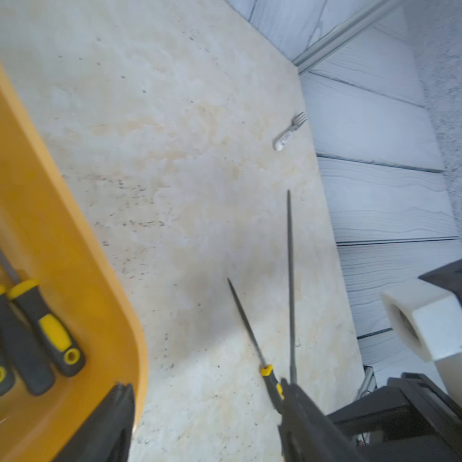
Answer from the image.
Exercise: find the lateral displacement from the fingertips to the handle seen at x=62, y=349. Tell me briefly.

Just about 78 millimeters left.

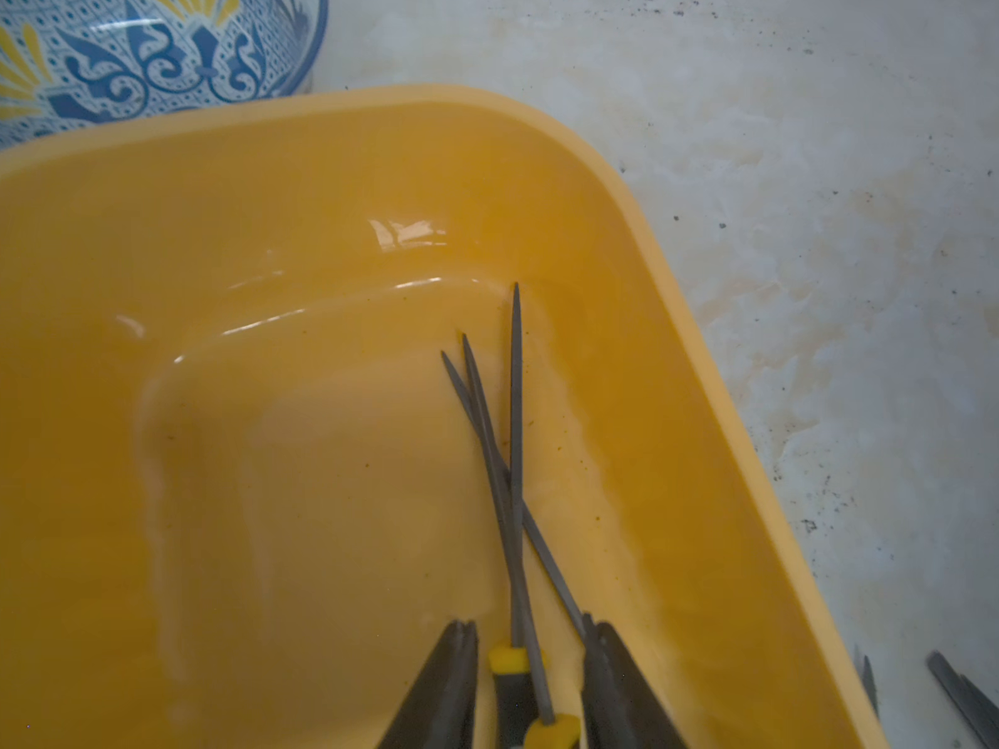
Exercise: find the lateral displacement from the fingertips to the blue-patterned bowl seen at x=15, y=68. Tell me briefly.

Just about 157 millimeters left.

